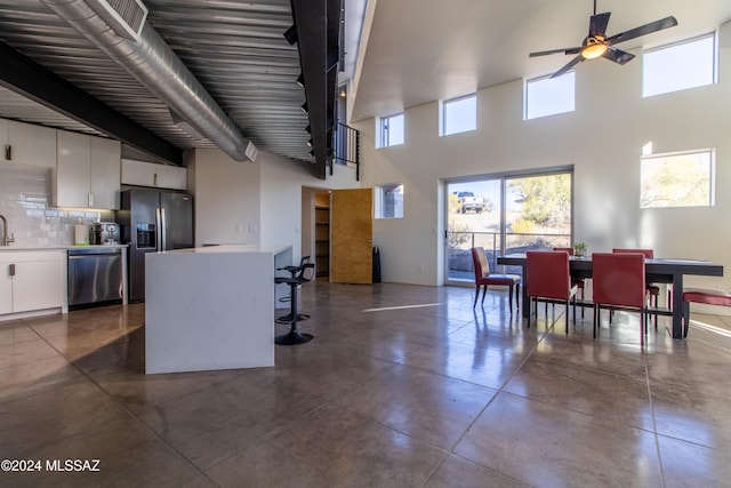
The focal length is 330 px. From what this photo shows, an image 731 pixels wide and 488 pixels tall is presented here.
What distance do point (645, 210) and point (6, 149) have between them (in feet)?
29.6

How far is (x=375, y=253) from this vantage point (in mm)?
7852

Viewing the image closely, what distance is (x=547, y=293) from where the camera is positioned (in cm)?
405

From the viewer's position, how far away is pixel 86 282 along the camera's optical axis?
15.9 ft

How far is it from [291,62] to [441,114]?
188 inches

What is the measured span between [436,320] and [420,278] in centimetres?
305

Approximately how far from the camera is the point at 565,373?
267 centimetres

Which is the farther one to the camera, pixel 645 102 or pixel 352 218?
pixel 352 218

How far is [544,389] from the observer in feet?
7.80

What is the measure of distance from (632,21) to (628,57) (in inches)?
50.8

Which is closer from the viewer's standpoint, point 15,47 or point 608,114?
point 15,47

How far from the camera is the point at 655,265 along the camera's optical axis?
3564 mm

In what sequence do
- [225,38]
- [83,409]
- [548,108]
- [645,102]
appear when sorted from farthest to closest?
[548,108] → [645,102] → [225,38] → [83,409]

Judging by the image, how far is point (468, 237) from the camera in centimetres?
696

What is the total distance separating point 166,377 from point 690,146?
22.6 ft

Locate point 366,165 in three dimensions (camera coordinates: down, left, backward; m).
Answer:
(-1.95, -0.01, -8.16)

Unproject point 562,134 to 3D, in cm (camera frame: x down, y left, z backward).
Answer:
(-188, -338, -566)

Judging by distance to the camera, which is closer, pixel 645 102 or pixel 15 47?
pixel 15 47

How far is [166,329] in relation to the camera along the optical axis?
8.79 ft

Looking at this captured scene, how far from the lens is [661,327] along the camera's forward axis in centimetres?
401

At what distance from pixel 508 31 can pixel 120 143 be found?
6.21 m

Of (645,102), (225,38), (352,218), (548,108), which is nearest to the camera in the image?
(225,38)

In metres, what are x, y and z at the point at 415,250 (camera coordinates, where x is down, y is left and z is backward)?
(0.15, -1.12, -7.44)
